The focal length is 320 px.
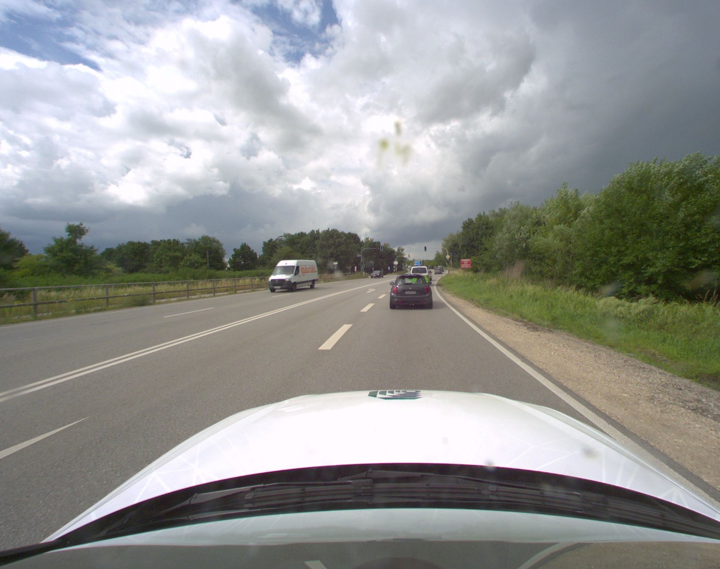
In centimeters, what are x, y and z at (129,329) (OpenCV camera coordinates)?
(-655, 124, 992)

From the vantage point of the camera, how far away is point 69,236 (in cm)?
3911

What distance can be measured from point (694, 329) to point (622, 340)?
5.33 ft

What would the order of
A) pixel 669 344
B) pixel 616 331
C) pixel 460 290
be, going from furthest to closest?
pixel 460 290 → pixel 616 331 → pixel 669 344

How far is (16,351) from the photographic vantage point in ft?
24.2

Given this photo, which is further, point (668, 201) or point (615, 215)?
point (615, 215)

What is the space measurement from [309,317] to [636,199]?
543 inches

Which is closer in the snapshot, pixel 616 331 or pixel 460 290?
pixel 616 331

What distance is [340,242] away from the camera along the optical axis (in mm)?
65757

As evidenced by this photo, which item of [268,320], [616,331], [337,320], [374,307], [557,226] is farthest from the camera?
[557,226]

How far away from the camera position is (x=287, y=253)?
192 ft

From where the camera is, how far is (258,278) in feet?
138

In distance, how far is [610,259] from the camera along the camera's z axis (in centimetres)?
1251

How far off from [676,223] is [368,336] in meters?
12.4

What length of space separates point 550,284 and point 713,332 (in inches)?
465

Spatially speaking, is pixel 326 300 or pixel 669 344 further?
pixel 326 300

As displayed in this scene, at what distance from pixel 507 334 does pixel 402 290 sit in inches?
205

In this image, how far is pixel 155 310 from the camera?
50.2 feet

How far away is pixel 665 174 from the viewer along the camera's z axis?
38.3 ft

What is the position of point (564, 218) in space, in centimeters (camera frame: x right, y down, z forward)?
(1148, -362, 1671)

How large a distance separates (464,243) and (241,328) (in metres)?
51.2

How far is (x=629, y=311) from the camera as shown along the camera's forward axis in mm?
8132

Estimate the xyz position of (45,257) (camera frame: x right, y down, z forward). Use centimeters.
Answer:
(-3631, -327, 4085)
